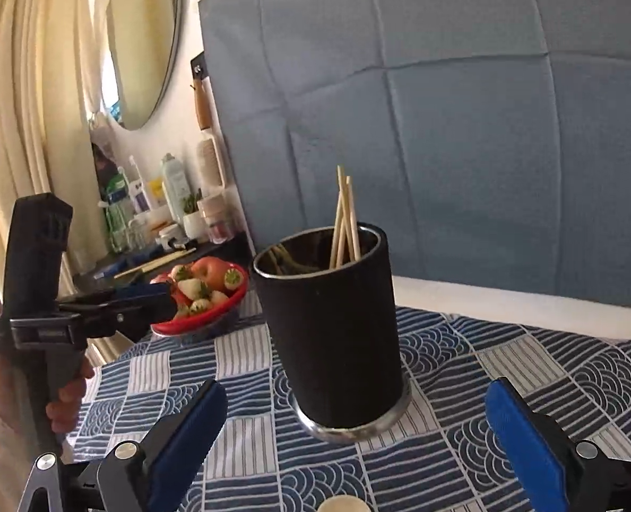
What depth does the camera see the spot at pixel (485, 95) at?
Approximately 30.8 centimeters.
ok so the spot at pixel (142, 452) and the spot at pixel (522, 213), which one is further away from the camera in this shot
The spot at pixel (522, 213).
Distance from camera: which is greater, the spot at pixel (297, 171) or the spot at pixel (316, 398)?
The spot at pixel (297, 171).
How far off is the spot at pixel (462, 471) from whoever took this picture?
Approximately 19.3 centimeters.
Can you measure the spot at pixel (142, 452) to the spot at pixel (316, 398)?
Approximately 20.4 centimeters.
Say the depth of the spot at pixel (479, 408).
Approximately 24.6 centimeters.
